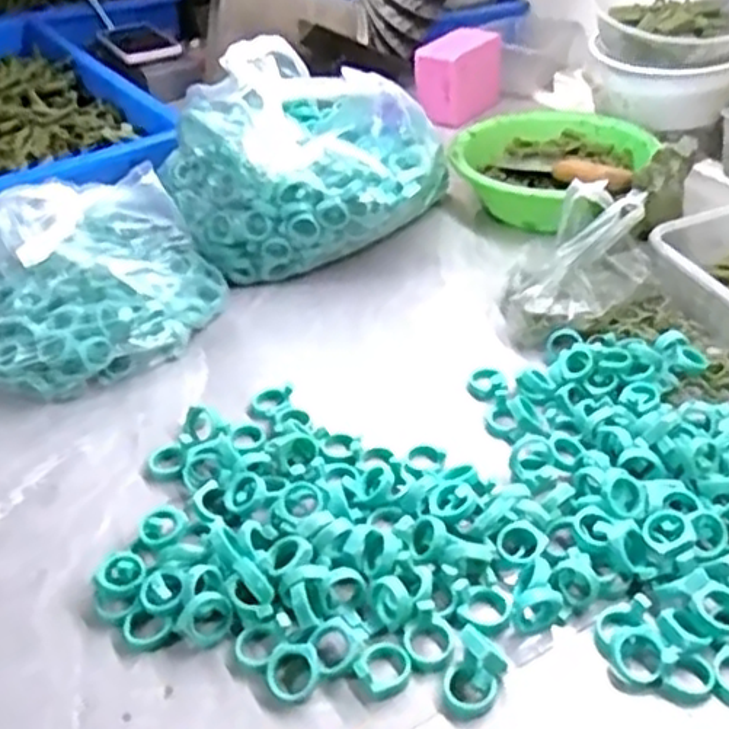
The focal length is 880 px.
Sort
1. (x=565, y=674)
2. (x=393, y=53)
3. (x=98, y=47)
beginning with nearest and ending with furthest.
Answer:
1. (x=565, y=674)
2. (x=393, y=53)
3. (x=98, y=47)

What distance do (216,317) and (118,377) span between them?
10.5 centimetres

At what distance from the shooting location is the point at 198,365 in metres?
0.718

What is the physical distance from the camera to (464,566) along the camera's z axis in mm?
514

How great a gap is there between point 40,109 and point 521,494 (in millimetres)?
767

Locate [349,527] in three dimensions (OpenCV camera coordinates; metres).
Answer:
(-0.009, 0.096, 0.523)

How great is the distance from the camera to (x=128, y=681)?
481 millimetres

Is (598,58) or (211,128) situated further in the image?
(598,58)

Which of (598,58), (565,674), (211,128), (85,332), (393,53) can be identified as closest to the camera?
(565,674)

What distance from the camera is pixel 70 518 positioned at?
1.908ft

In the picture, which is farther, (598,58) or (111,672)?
(598,58)

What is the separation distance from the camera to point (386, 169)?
762 mm

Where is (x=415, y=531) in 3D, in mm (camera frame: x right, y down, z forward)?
(31, 101, 532)

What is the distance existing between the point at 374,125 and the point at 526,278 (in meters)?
0.190

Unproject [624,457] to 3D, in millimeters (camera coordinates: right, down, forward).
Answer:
(168, 60, 569)

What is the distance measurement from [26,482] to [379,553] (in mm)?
260

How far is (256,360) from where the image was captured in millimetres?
717

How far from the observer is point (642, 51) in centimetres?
89.3

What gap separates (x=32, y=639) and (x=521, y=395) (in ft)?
1.171

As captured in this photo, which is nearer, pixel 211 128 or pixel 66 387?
pixel 66 387

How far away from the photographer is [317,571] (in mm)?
504

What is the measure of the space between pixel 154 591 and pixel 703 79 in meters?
0.722

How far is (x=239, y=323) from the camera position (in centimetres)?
76.3
